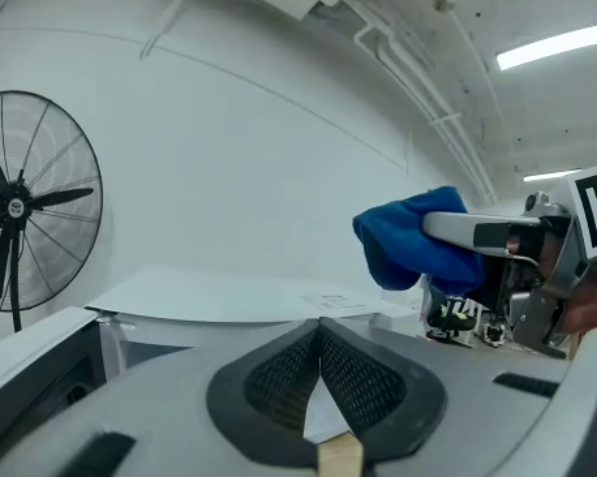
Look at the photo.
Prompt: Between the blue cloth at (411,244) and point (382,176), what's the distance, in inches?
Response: 73.6 in

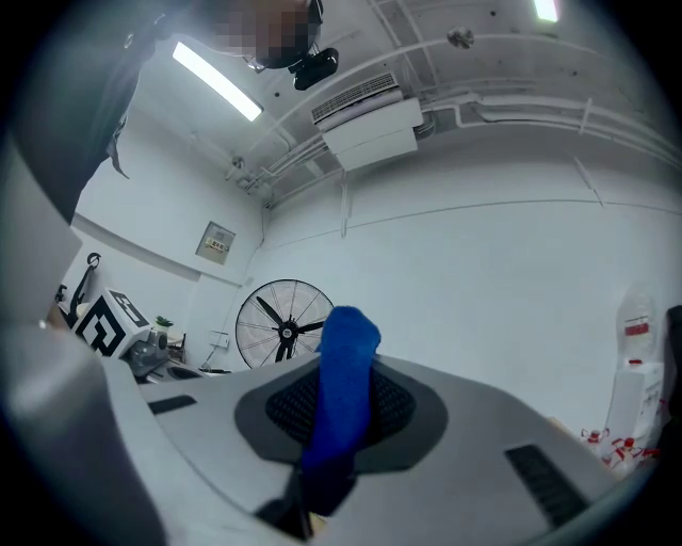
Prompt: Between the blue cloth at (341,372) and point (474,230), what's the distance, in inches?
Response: 54.2 in

